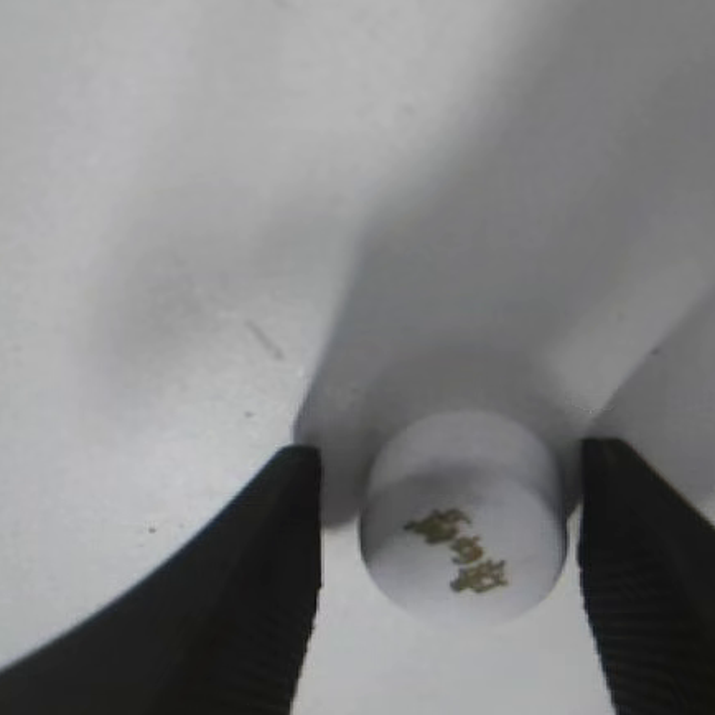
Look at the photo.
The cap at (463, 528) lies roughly 19 millimetres from the fingertips.
